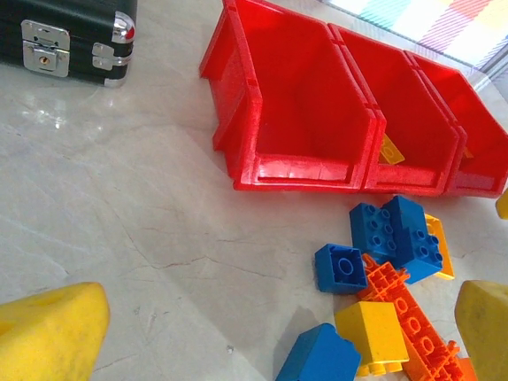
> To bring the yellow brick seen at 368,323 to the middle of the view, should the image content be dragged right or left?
Left
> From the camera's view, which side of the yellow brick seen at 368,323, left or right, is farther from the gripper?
Right
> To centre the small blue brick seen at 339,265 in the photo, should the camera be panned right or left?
Right
